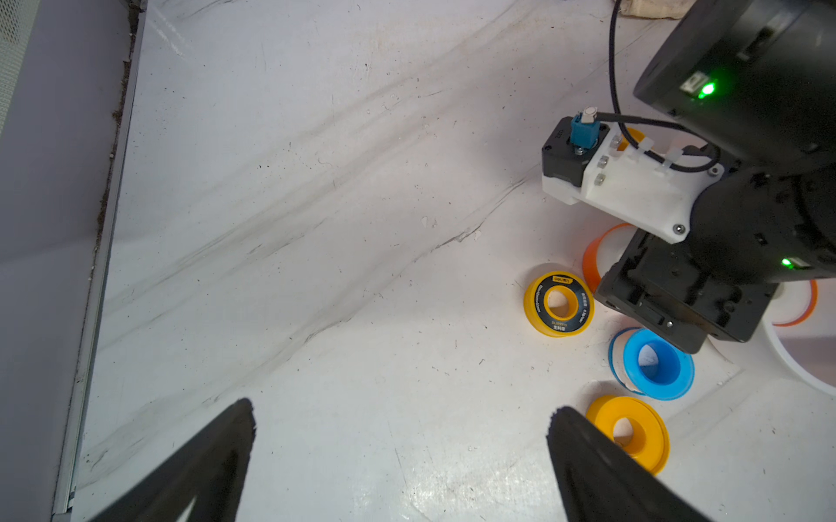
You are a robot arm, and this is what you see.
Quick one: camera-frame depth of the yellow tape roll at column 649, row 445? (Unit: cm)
about 23.0 centimetres
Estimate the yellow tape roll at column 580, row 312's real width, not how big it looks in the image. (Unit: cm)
about 5.9 centimetres
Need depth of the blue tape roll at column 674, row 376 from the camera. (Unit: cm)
about 23.8 centimetres
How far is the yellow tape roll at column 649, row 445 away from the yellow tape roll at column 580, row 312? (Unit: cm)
about 10.4 centimetres
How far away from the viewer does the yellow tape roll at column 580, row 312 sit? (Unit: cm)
about 25.5 centimetres
